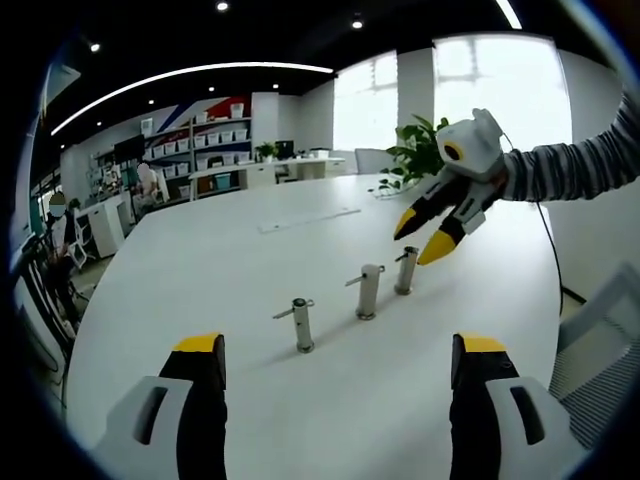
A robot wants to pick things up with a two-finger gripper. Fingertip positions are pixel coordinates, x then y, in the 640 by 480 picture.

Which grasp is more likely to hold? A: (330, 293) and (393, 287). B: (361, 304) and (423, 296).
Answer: A

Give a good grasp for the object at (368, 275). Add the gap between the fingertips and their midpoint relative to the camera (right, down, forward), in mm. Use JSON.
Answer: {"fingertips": [[335, 307], [389, 280]], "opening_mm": 79, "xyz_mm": [34, 52, 227]}

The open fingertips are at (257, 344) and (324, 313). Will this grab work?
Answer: Yes

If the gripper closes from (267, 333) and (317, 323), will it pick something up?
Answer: Yes

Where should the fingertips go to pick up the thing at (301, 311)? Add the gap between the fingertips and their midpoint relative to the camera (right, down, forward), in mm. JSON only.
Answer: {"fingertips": [[255, 332], [331, 324]], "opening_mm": 71, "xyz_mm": [-37, 77, 181]}

